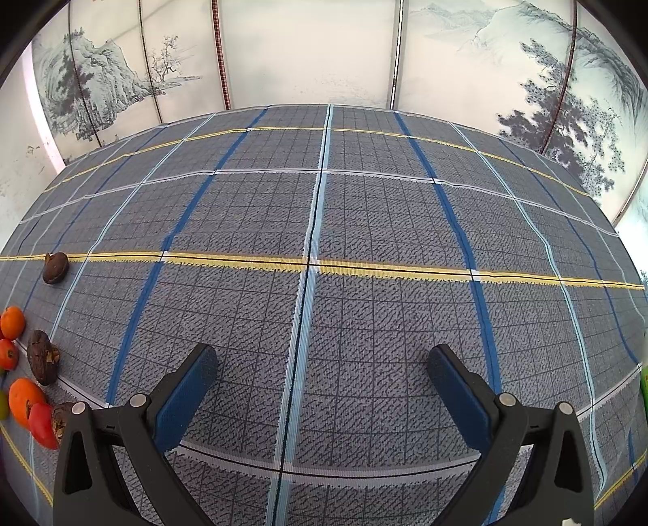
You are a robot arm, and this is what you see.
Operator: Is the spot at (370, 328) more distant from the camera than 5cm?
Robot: Yes
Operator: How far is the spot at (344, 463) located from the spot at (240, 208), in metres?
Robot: 0.175m
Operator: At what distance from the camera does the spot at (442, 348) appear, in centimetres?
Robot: 9.8cm
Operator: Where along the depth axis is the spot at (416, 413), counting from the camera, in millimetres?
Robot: 96mm
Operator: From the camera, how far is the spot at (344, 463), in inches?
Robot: 3.3in
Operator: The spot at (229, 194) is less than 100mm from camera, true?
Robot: No
